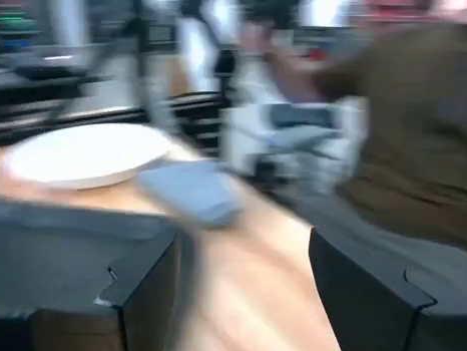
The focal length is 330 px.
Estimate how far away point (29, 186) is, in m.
0.501
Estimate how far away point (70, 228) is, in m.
0.394
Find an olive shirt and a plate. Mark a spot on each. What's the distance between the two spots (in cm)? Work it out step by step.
Olive shirt: at (439, 186), depth ~ 62.8 cm
Plate: at (85, 156), depth ~ 59.8 cm
Offset across the image ~ 67.9 cm
Depth offset = 62.8 - 59.8 = 3.0 cm
Distance = sqrt(offset across the image**2 + depth offset**2) = sqrt(67.9**2 + 3.0**2) = 68.0 cm
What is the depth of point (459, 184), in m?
0.607
